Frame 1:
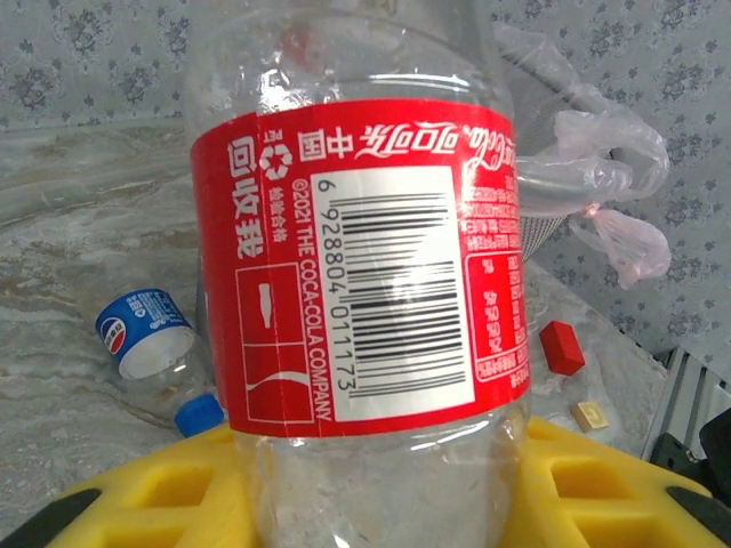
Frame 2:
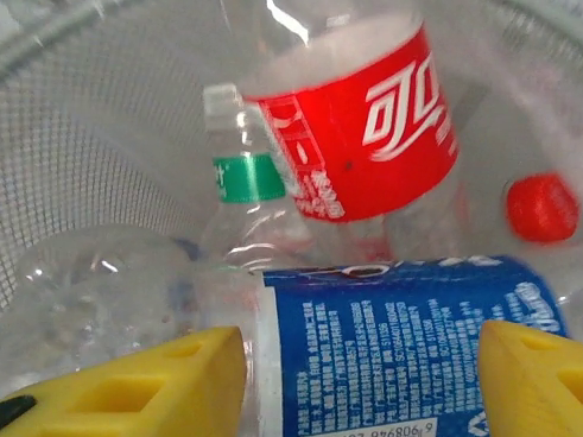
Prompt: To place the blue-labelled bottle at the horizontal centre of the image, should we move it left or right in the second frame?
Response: left

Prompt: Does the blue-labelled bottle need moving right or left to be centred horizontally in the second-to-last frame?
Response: right

